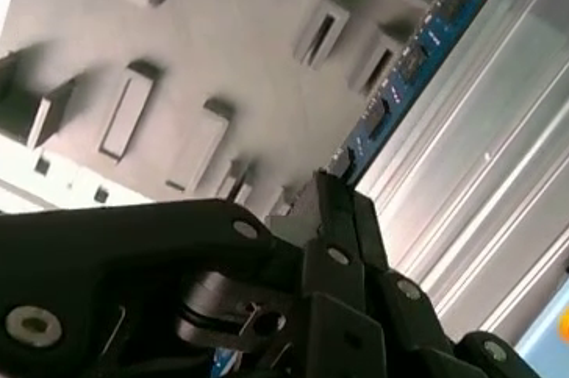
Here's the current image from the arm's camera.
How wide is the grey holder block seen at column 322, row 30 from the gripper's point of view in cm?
roughly 2 cm
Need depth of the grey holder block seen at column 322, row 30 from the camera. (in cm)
roughly 32 cm
